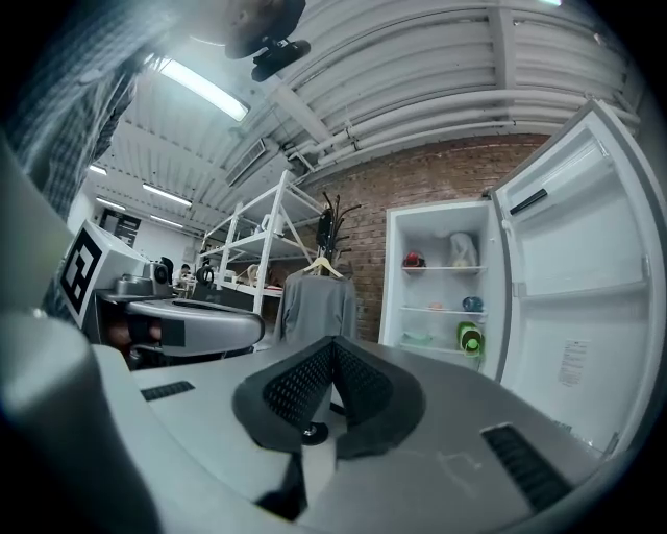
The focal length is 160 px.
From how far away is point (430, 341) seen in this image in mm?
739

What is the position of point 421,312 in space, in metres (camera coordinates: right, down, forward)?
(0.535, 0.303, 0.894)

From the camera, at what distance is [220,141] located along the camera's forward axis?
5.458 feet

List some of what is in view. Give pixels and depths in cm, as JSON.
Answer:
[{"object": "white fridge", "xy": [445, 288], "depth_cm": 84.1}, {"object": "grey shirt", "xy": [316, 304], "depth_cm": 89.6}, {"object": "green bottle", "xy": [470, 337], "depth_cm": 49.7}, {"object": "pale dish", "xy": [419, 337], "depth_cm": 76.6}]

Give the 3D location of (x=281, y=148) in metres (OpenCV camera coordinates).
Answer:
(-0.727, -1.549, 1.782)

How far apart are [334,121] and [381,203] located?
115.9 centimetres

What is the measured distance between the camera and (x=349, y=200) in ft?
5.249

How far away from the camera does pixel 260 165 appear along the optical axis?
186.5 centimetres

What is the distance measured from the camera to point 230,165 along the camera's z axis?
219.7 cm

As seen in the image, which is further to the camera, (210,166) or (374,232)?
(210,166)

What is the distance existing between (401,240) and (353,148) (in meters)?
1.216

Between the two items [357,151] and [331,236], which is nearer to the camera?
[331,236]

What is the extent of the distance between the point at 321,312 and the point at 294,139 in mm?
2148

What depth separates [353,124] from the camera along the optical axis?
142.6 cm

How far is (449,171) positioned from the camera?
103.9 cm

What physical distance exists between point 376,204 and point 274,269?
1516 millimetres

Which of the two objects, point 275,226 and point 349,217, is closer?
point 275,226

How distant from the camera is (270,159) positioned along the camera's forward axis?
1.758 m
